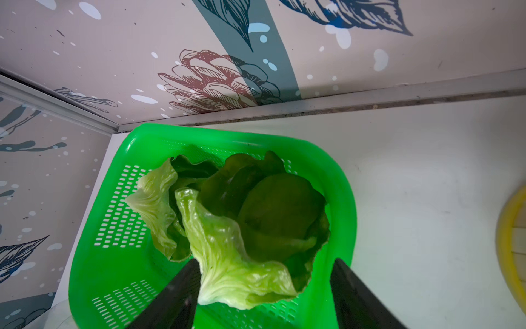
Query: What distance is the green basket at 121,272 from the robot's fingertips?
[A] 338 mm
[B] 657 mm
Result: [A]
